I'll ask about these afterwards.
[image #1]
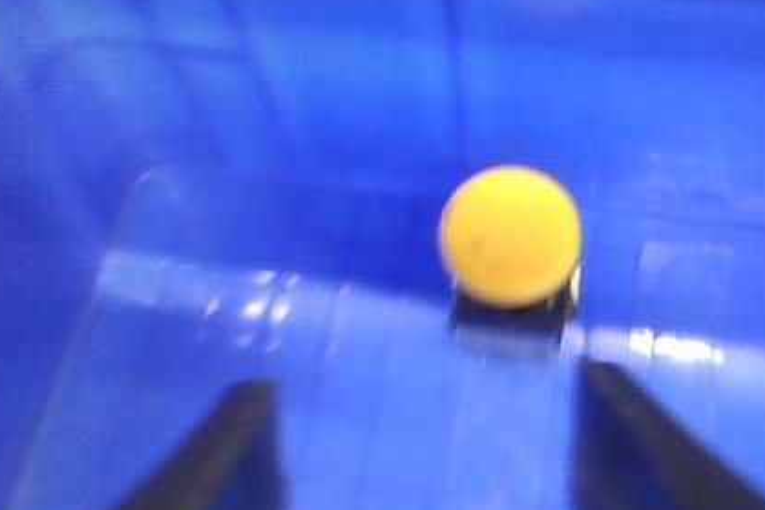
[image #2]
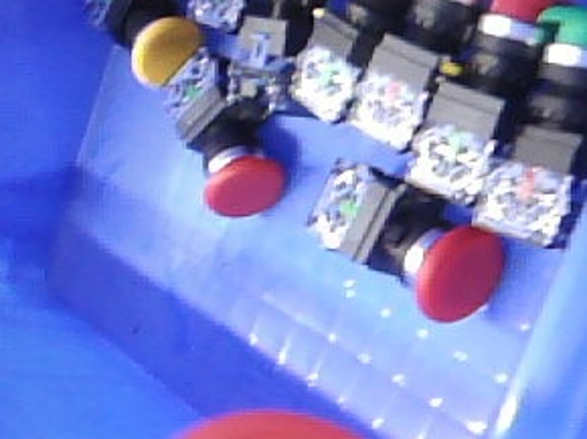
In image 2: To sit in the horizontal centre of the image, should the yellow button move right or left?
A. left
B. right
B. right

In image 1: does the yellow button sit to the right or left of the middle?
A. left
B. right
B. right

